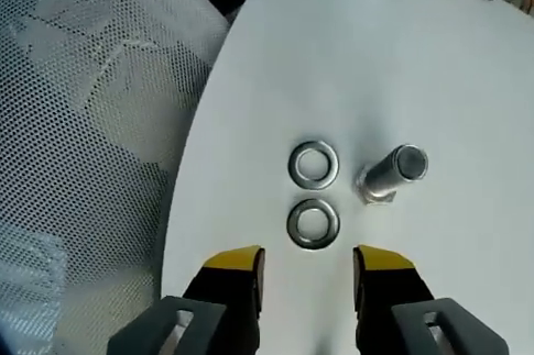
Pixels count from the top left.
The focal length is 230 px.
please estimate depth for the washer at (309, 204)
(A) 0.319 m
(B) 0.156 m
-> (B) 0.156 m
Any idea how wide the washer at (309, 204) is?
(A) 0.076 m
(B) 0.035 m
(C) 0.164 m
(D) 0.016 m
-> (B) 0.035 m
